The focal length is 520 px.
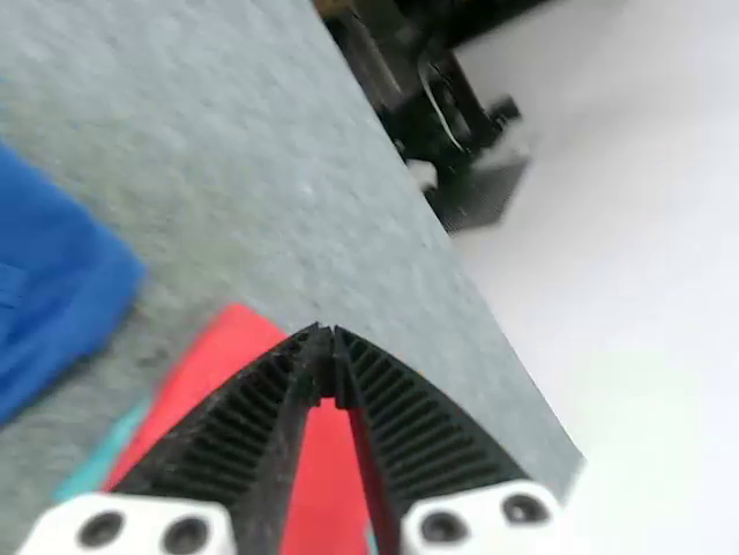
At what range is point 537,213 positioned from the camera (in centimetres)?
109.1

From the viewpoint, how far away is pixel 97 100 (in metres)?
0.302

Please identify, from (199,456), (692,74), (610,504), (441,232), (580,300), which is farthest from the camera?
(692,74)

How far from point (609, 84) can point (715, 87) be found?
0.827ft

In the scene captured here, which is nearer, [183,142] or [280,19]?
[183,142]

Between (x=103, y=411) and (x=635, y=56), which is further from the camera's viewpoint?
(x=635, y=56)

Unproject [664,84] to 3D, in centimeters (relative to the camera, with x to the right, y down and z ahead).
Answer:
(63.0, -38.8, 110.0)

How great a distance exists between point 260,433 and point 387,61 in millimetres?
1589

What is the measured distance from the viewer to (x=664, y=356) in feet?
2.264

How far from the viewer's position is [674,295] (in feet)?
2.467

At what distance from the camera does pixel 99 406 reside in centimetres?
28.3

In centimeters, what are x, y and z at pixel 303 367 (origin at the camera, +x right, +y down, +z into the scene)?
(-1.3, 2.2, 11.7)

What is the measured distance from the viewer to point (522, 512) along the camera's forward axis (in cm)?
7.8

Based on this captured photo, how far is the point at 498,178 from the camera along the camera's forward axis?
1.282 m

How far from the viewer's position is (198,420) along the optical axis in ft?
0.321

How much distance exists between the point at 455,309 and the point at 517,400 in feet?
0.444

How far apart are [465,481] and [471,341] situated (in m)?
0.440

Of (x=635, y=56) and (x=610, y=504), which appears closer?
(x=610, y=504)

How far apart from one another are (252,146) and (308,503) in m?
0.235

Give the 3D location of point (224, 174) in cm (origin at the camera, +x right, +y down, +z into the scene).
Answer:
(-9.3, -6.5, 35.1)

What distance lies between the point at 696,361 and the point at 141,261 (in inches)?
26.03

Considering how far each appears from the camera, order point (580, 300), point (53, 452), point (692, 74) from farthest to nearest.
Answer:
point (692, 74)
point (580, 300)
point (53, 452)

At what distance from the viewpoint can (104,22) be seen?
31.0 cm
